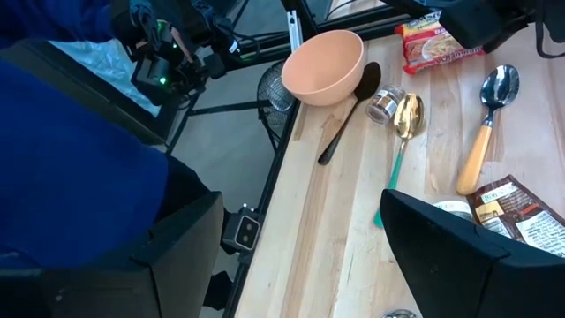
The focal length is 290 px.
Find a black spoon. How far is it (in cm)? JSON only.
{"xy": [367, 87], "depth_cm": 49.7}
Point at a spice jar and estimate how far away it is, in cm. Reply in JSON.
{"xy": [385, 101], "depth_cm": 42.7}
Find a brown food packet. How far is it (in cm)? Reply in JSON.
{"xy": [508, 210], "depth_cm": 29.0}
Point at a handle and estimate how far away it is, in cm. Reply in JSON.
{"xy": [468, 180], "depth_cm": 34.4}
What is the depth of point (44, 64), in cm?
164.6
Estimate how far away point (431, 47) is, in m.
0.447
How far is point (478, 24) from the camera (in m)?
0.325
